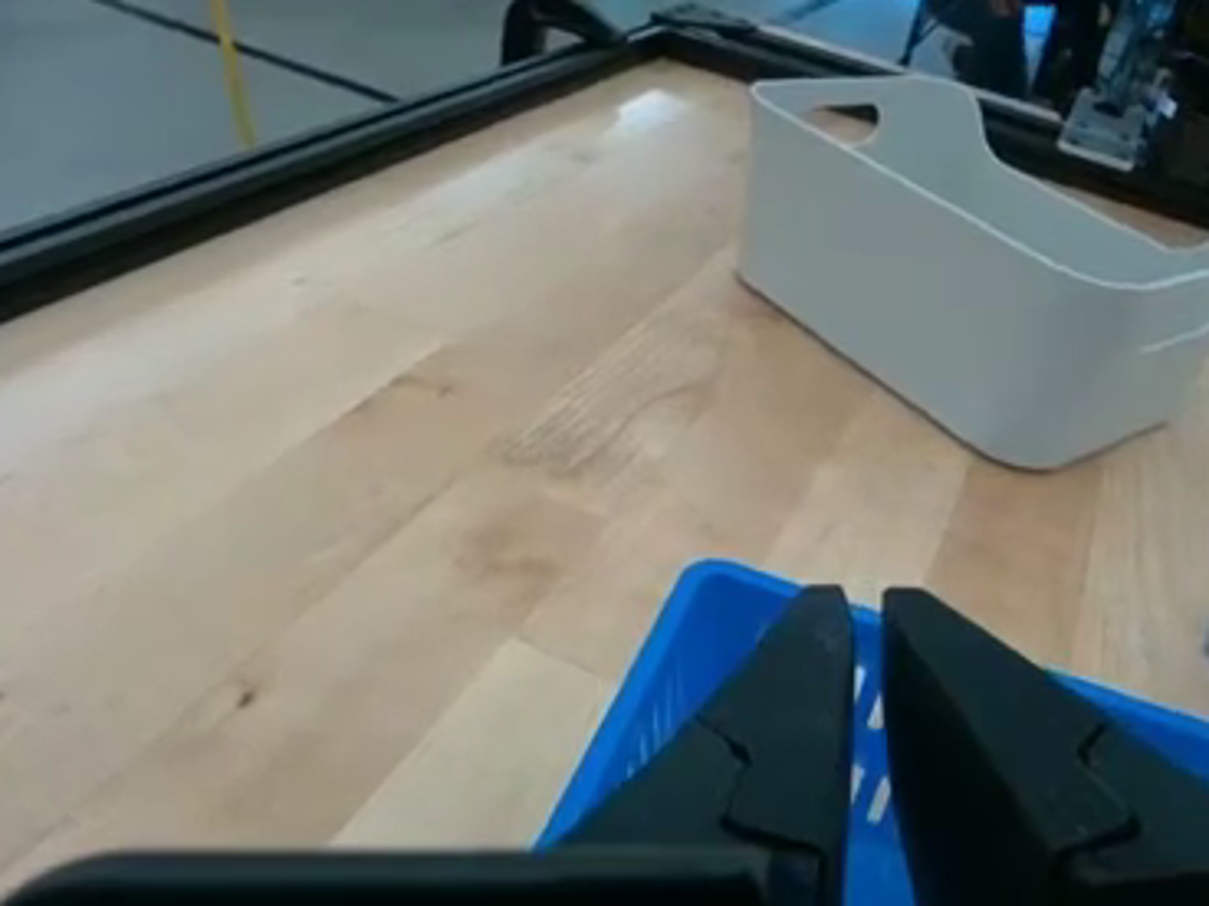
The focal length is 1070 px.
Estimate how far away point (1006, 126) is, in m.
0.749
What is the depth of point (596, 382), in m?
0.395
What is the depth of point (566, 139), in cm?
59.4
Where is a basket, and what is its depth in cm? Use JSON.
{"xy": [1013, 310], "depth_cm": 37.4}
